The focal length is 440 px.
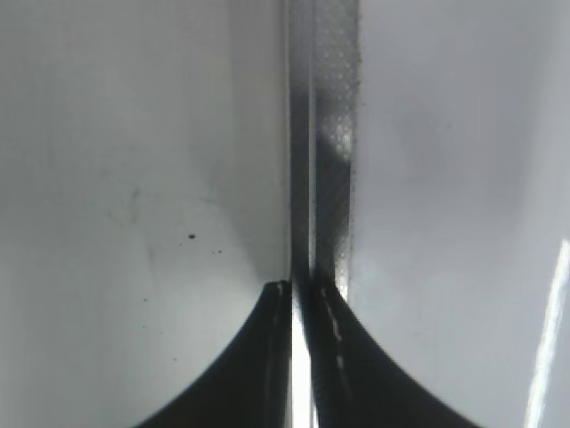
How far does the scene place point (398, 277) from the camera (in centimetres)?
12.4

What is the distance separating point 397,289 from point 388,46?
6.6 cm

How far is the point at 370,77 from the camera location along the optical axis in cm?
10.6

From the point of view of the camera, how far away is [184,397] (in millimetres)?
69

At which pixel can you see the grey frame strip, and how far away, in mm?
(335,160), 112 mm

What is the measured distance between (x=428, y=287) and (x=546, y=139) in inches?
1.95

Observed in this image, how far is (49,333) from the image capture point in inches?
5.09

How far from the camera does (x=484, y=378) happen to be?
0.137 m

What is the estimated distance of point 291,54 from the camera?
0.342ft

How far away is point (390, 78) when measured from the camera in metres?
0.106

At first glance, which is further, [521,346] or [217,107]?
[521,346]

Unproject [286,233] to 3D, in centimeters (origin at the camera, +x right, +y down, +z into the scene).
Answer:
(0.0, 0.9, 12.1)

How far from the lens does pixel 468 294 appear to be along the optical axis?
0.127 metres

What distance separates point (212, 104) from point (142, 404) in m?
0.096

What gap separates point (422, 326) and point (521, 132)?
61 mm

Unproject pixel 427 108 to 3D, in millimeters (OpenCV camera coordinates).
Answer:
(35, -23, 109)

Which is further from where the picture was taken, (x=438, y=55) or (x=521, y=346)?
(x=521, y=346)
